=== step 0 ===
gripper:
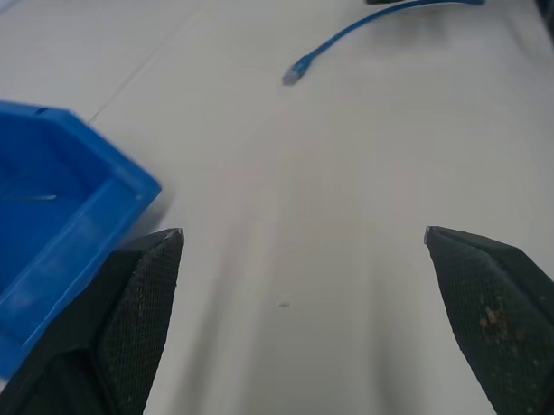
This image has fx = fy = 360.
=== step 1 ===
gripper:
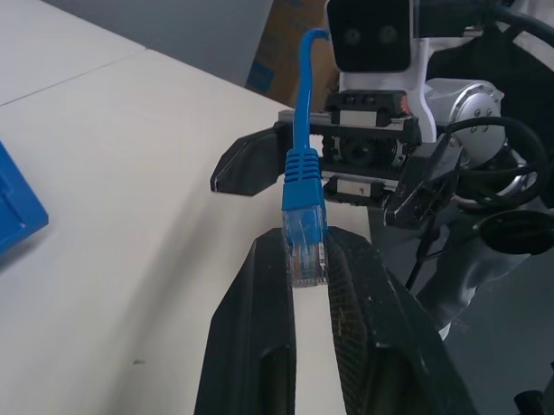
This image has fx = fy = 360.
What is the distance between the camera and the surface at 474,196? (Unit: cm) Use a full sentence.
In this image, the depth of the surface at 474,196 is roughly 28.8 centimeters.
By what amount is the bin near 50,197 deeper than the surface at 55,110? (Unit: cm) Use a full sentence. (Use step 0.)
The front-to-back separation from the surface at 55,110 back to the bin near 50,197 is 6.8 centimeters.
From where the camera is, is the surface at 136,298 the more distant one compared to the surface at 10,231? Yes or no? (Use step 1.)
yes
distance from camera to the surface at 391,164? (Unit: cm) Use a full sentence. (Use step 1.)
The distance from the camera to the surface at 391,164 is 18.8 centimeters.
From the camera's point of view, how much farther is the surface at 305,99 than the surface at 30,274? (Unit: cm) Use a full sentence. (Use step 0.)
Relative to the surface at 30,274, the surface at 305,99 is further back by 12.9 centimeters.
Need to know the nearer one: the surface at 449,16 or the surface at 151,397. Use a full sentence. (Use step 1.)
Between the surface at 449,16 and the surface at 151,397, the one closer to the camera is the surface at 449,16.
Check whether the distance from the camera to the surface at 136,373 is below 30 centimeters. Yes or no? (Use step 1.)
yes
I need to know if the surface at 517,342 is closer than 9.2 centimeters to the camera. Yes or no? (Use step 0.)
yes
